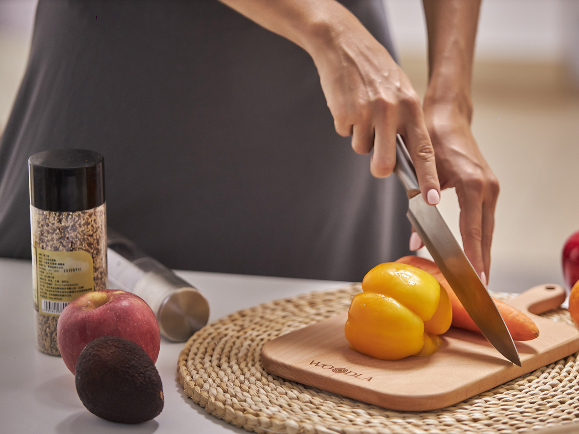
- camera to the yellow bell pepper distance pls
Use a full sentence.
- Along the camera's viewing axis, the yellow bell pepper is 80.3 centimeters out.
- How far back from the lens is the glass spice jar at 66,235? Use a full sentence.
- Relative to the camera, the glass spice jar at 66,235 sits at a depth of 82.4 centimeters.
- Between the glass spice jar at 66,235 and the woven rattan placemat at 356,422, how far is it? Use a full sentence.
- The Euclidean distance from the woven rattan placemat at 356,422 to the glass spice jar at 66,235 measures 28.0 centimeters.
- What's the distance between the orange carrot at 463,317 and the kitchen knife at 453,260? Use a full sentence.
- The segment joining the orange carrot at 463,317 and the kitchen knife at 453,260 has a length of 5.3 centimeters.
